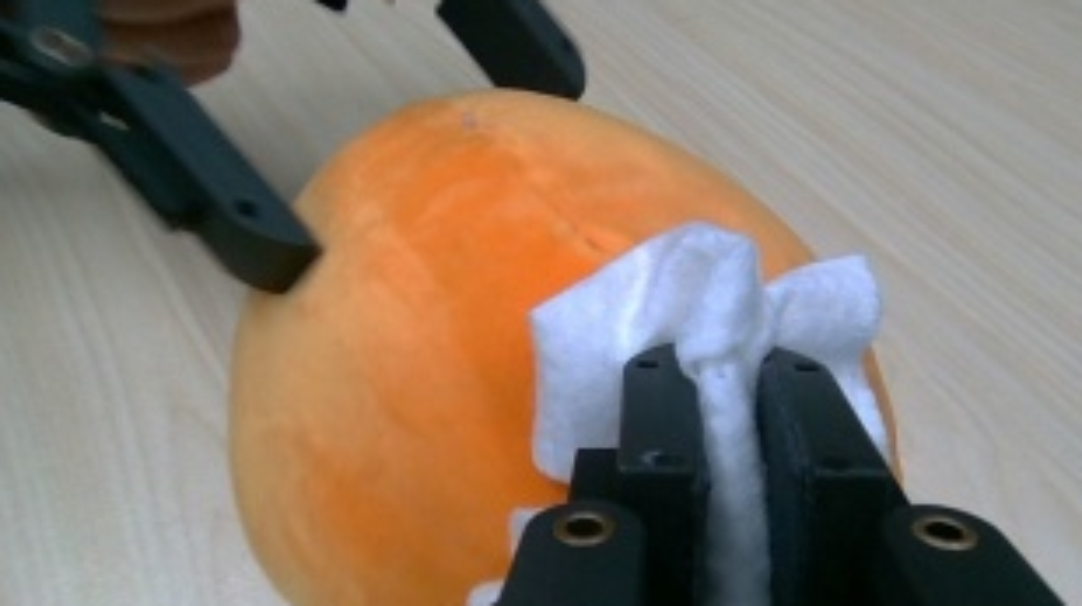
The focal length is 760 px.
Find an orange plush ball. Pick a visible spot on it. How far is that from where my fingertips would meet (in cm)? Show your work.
Where the fingertips would meet: at (703, 394), depth ≈ 11.2 cm
Orange plush ball: at (502, 187), depth ≈ 11.2 cm
Ahead = object depth - fingertip depth = 11.2 - 11.2 = 0.0 cm
Right of the fingertips ≈ -2.9 cm
Down from the fingertips ≈ -3.0 cm
Total distance = sqrt(ahead^2 + right^2 + down^2) = sqrt(0.0^2 + (-2.9)^2 + (-3.0)^2) = 4.2 cm
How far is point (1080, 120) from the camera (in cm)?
32.5
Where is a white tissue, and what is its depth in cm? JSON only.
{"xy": [684, 292], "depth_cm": 10.0}
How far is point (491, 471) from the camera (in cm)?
9.7
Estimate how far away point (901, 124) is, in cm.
31.6
